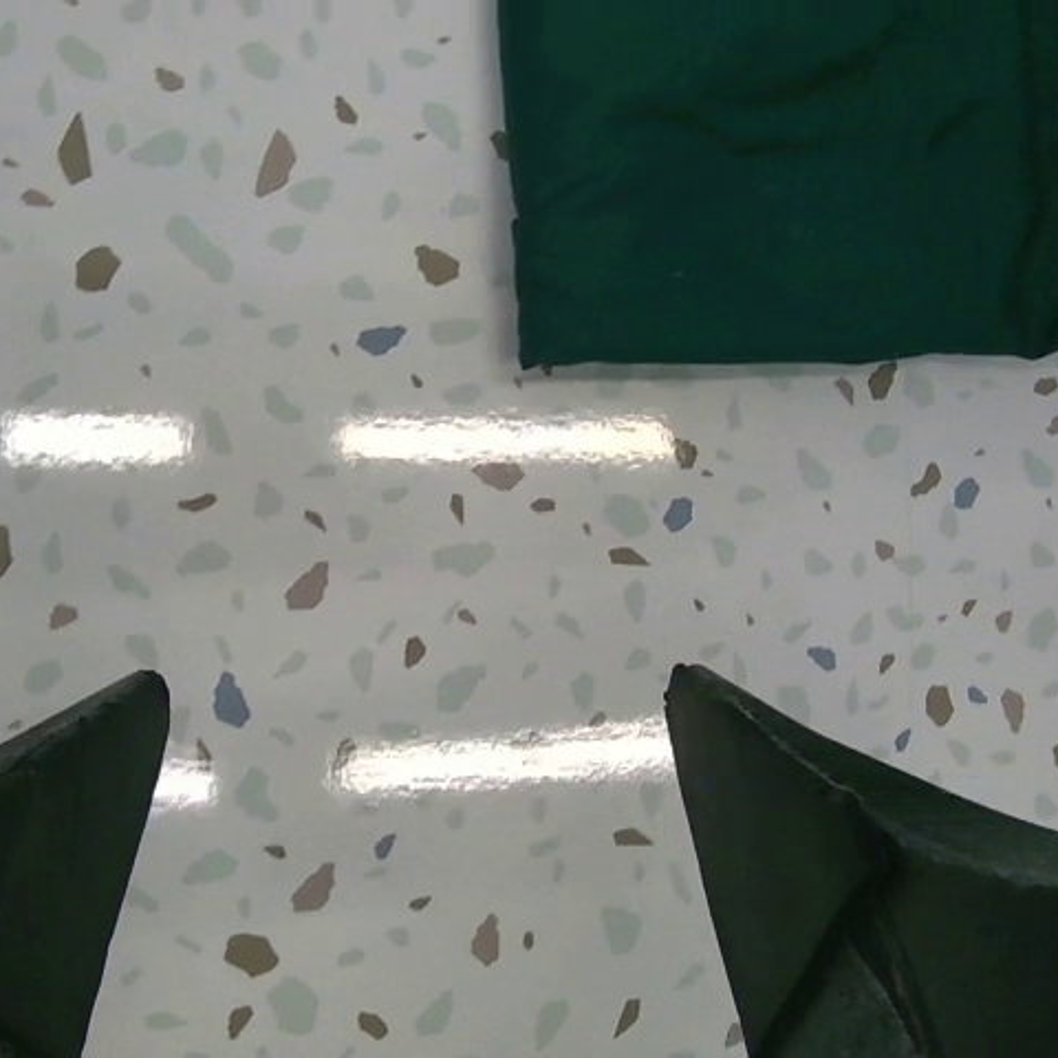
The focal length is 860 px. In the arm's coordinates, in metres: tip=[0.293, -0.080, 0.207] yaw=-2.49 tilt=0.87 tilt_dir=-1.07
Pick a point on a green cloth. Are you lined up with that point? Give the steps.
Green cloth: pixel (845, 181)
Going straight down, the gripper lands at: (351, 605)
Gap right in the picture: about 0.196 m
Gap up in the picture: about 0.171 m
Picture right, in the arm's axes = (cos(yaw), sin(yaw)) = (cos(-2.49), sin(-2.49)) = (-0.795, -0.606)
Picture up, in the arm's axes = (-sin(yaw), cos(yaw)) = (0.606, -0.795)
Move = gap right * picture right + gap up * picture up = 0.196 * (-0.795, -0.606) + 0.171 * (0.606, -0.795) = (-0.052, -0.255) m
Target = tip + move = (0.293, -0.080) + (-0.052, -0.255) = (0.241, -0.335) m
Distance to move = sqrt((-0.052)^2 + (-0.255)^2) = 0.260 m
Lined up (within 0.02 m)? 0.260 >= 0.02, so no
